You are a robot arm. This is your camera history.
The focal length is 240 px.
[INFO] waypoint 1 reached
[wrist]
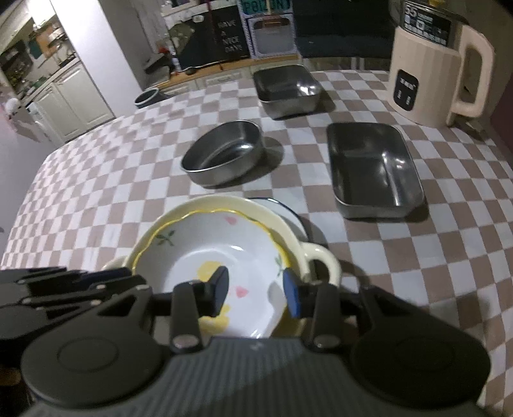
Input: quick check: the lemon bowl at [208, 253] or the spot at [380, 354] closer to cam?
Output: the spot at [380, 354]
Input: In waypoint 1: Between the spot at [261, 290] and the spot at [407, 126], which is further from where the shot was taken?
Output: the spot at [407, 126]
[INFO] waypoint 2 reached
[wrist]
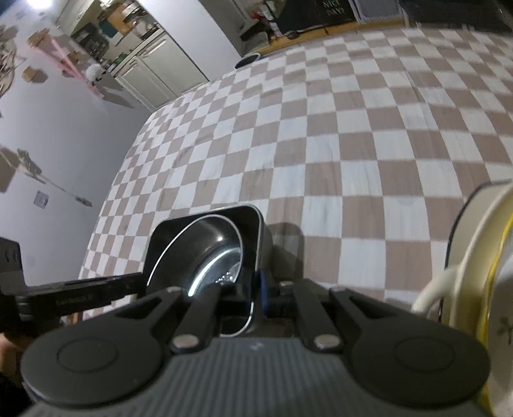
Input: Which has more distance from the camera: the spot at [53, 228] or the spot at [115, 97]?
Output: the spot at [115, 97]
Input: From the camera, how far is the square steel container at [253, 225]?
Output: approx. 7.0 inches
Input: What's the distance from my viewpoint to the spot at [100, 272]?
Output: approx. 14.7 inches
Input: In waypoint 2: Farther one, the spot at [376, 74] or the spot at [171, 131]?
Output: the spot at [171, 131]
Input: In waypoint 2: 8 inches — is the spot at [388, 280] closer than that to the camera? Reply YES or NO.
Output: YES
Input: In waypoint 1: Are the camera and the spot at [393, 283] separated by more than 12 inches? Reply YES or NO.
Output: NO
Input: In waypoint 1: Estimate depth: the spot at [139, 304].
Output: approx. 2.9 inches
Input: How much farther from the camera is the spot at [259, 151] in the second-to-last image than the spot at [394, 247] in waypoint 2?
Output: 5.4 inches
